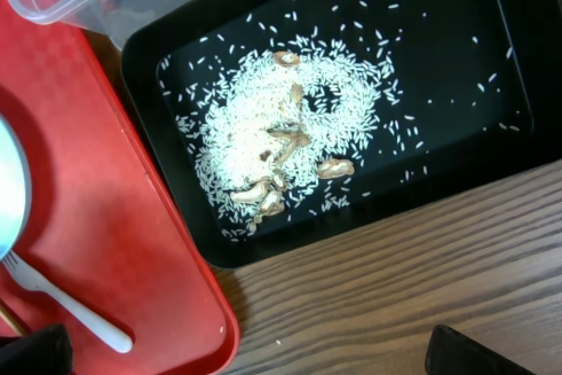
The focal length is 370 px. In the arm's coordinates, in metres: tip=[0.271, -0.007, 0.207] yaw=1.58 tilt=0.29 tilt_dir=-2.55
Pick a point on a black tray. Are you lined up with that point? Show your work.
Black tray: at (472, 156)
Spot straight below the gripper: (291, 200)
Offset right in the picture ≈ 0.132 m
Offset up in the picture ≈ 0.038 m
Picture right, in the arm's axes = (cos(yaw), sin(yaw)) = (cos(1.58), sin(1.58)) = (-0.009, 1.000)
Picture up, in the arm's axes = (-sin(yaw), cos(yaw)) = (-1.000, -0.009)
Move = offset right × picture right + offset up × picture up = 0.132 × (-0.009, 1.000) + 0.038 × (-1.000, -0.009) = (-0.039, 0.132) m
New position = tip + move = (0.271, -0.007) + (-0.039, 0.132) = (0.232, 0.125) m
Length of the move = √((-0.039)² + 0.132²) = 0.138 m
Lined up (within 0.02 m)? 0.138 ≥ 0.02, so no
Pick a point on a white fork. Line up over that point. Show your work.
White fork: at (29, 279)
Spot straight below the gripper: (291, 200)
Offset right in the picture ≈ -0.254 m
Offset up in the picture ≈ -0.089 m
Picture right, in the arm's axes = (cos(yaw), sin(yaw)) = (cos(1.58), sin(1.58)) = (-0.009, 1.000)
Picture up, in the arm's axes = (-sin(yaw), cos(yaw)) = (-1.000, -0.009)
Move = offset right × picture right + offset up × picture up = -0.254 × (-0.009, 1.000) + (-0.089) × (-1.000, -0.009) = (0.091, -0.253) m
New position = tip + move = (0.271, -0.007) + (0.091, -0.253) = (0.362, -0.260) m
Length of the move = √(0.091² + (-0.253)²) = 0.269 m
Lined up to begin with (within 0.02 m)? 0.269 ≥ 0.02, so no
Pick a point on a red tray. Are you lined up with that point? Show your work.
Red tray: at (105, 241)
Spot straight below the gripper: (291, 200)
Offset right in the picture ≈ -0.170 m
Offset up in the picture ≈ -0.046 m
Picture right, in the arm's axes = (cos(yaw), sin(yaw)) = (cos(1.58), sin(1.58)) = (-0.009, 1.000)
Picture up, in the arm's axes = (-sin(yaw), cos(yaw)) = (-1.000, -0.009)
Move = offset right × picture right + offset up × picture up = -0.170 × (-0.009, 1.000) + (-0.046) × (-1.000, -0.009) = (0.048, -0.170) m
New position = tip + move = (0.271, -0.007) + (0.048, -0.170) = (0.319, -0.177) m
Length of the move = √(0.048² + (-0.170)²) = 0.177 m
Lined up (within 0.02 m)? 0.177 ≥ 0.02, so no
